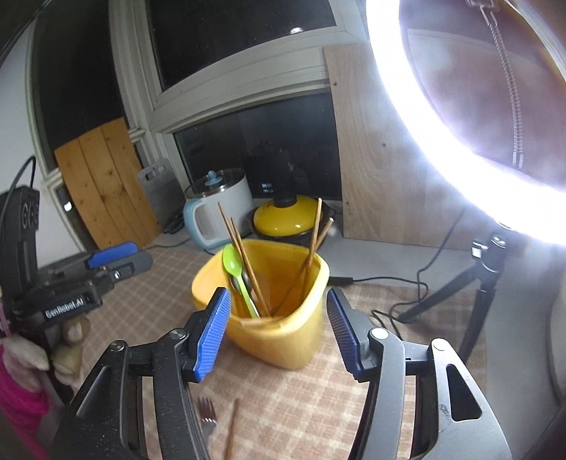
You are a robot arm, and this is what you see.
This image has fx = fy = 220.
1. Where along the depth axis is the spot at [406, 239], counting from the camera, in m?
0.406
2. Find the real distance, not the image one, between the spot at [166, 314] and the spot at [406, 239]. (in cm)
52.6
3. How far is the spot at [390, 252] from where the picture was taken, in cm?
40.8
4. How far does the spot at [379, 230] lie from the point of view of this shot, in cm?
42.7
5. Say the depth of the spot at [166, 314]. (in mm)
386
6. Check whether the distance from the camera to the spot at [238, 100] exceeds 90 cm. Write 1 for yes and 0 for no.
0
